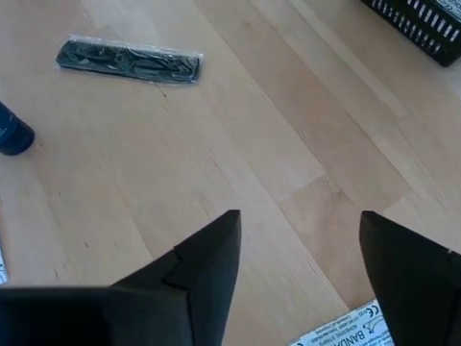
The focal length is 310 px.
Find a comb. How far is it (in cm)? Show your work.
Location: (148, 62)
Endpoints: (61, 50), (199, 70)
Apparent size = √((199 - 61)² + (70 - 50)²) = 139 px
Real size ≈ 12.7 cm
Distance from the camera = focal length · real size / apparent size = 310 · 12.7 / 139 = 28.3 cm
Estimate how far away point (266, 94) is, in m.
0.269
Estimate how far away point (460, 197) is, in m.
0.236
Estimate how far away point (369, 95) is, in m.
0.271
